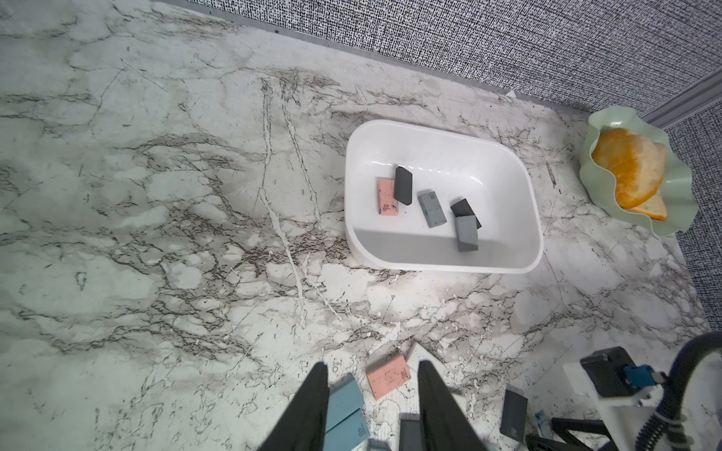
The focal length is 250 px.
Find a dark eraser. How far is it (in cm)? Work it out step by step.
Pixel: (404, 177)
Edge pixels: (402, 202), (403, 168)
Apparent size = √((403 - 402)² + (202 - 168)²) = 34 px
Actual size ≈ 4.4 cm
Distance = focal length · actual size / apparent size = 250 · 4.4 / 34 = 32.4 cm
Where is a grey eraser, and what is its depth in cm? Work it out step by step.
Pixel: (432, 210)
Edge pixels: (425, 193), (438, 225)
Apparent size = √((438 - 425)² + (225 - 193)²) = 35 px
Actual size ≈ 4.3 cm
Distance = focal length · actual size / apparent size = 250 · 4.3 / 35 = 30.7 cm
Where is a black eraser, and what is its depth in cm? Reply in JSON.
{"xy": [515, 401], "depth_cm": 29.2}
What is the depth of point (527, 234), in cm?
31.4
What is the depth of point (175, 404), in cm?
21.6
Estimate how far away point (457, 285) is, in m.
0.321
